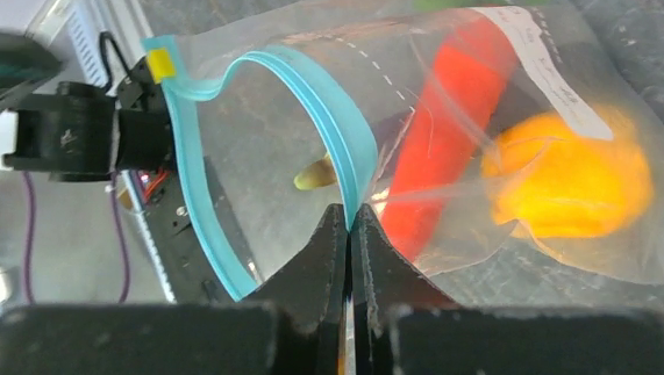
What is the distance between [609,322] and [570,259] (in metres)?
0.33

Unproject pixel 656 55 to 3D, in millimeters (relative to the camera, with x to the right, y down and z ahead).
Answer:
(205, -83, 300)

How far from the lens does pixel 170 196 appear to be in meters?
0.55

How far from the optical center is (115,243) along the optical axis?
2.000ft

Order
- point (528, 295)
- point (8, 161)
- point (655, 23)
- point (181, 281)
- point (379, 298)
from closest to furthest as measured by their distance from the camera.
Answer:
point (379, 298) → point (655, 23) → point (528, 295) → point (8, 161) → point (181, 281)

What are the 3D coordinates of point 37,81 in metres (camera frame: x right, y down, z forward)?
(-0.086, -0.031, 0.149)

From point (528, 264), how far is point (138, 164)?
1.237 feet

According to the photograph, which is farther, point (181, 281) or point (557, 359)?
point (181, 281)

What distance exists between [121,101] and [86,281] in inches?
9.11

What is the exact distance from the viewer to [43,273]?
2.288 feet

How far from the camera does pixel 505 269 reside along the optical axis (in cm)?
35.6

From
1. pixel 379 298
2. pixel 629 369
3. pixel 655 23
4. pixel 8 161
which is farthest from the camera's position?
pixel 8 161

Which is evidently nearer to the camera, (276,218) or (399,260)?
(399,260)

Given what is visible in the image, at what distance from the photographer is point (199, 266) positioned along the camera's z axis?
52.4cm

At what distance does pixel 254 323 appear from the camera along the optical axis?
0.04 metres

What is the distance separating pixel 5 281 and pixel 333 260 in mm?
785

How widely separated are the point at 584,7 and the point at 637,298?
0.19 meters

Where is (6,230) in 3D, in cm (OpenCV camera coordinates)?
(-46.9, 6.1, 74.9)

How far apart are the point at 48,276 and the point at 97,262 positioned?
113 mm

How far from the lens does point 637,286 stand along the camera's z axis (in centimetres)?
31.0

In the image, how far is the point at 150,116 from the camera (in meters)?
0.52

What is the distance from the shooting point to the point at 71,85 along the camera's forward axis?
0.44 m

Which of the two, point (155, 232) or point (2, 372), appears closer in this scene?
point (2, 372)
